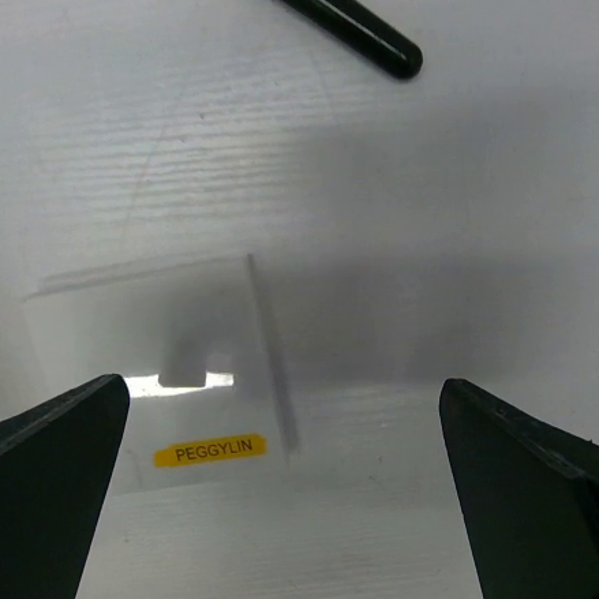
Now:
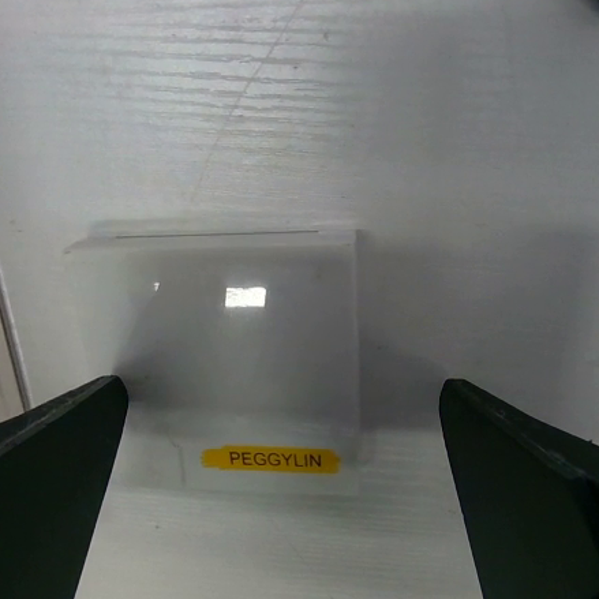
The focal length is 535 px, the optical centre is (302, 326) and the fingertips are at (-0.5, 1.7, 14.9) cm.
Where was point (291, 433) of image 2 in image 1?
[223, 424]
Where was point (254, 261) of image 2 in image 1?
[173, 286]
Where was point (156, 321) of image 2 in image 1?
[100, 346]
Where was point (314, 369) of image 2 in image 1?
[232, 366]
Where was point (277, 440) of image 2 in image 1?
[213, 432]
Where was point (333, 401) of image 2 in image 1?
[253, 393]
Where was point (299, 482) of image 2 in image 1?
[237, 466]
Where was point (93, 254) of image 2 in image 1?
[45, 299]
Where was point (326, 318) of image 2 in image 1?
[235, 324]
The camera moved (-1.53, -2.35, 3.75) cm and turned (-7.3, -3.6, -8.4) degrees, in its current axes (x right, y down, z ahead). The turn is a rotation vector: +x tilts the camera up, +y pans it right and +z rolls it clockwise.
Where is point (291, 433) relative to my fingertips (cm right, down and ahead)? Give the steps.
Same point in image 1: (223, 424)
Lens distortion: small
Without the rotation = (223, 424) rotated by (7.3, 3.6, 8.4) degrees = (250, 345)
Parallax in y = 345 − 433 = -88 px
Pixels from centre = 345 − 326 = 19 px
Depth = (focal length × move down − pixels from centre × move ahead) / parallax = (535 × (-2.35) − 19 × 3.75) / (-88) = (-1257.25 − 71.25) / (-88) = -1328.5 / (-88) = 15.1 cm
Right of the camera = (x − centre x) × depth / focal length = (291 − 302) × 15.1 / 535 = -0.3 cm
Down from the camera = (y − centre y) × depth / focal length = (433 − 326) × 15.1 / 535 = 3.0 cm
From the fingertips = (right, down, depth) − fingertips = (-0.3, 3.0, 15.1) − (-0.5, 1.7, 14.9) = (0.2, 1.3, 0.2) cm
Would closing now pinch that exact spot? yes
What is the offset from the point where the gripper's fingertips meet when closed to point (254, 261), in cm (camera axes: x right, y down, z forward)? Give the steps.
Same point in image 1: (173, 286)
Lens distortion: small
Without the rotation = (173, 286) rotated by (7.3, 3.6, 8.4) degrees = (218, 201)
Parallax in y = 201 − 261 = -60 px
Pixels from centre = 201 − 326 = -125 px
Depth = (focal length × move down − pixels from centre × move ahead) / parallax = (535 × (-2.35) − (-125) × 3.75) / (-60) = (-1257.25 − (-468.75)) / (-60) = -788.5 / (-60) = 13.1 cm
Right of the camera = (x − centre x) × depth / focal length = (254 − 302) × 13.1 / 535 = -1.2 cm
Down from the camera = (y − centre y) × depth / focal length = (261 − 326) × 13.1 / 535 = -1.6 cm
From the fingertips = (right, down, depth) − fingertips = (-1.2, -1.6, 13.1) − (-0.5, 1.7, 14.9) = (-0.7, -3.3, -1.8) cm
Would closing now pinch that exact spot? no
